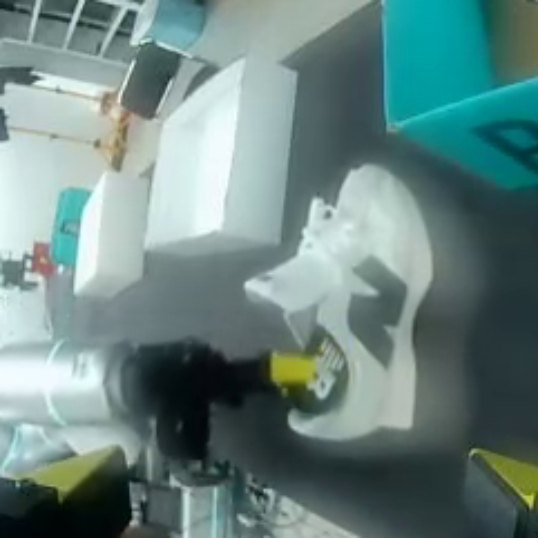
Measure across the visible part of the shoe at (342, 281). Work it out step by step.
Physical size ≈ 24.8 cm
Endpoints: (317, 201), (390, 427)
Size in pixels = √((390 − 317)² + (427 − 201)²) = 237 px
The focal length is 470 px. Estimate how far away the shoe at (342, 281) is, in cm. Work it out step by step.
Depth = focal length × physical size / size in pixels = 470 × 24.8 / 237 = 49.2 cm
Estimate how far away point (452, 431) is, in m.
0.424
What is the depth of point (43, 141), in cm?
407.5
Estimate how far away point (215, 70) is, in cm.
162.5
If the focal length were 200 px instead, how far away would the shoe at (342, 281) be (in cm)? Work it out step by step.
Depth = focal length × physical size / size in pixels = 200 × 24.8 / 237 = 20.9 cm
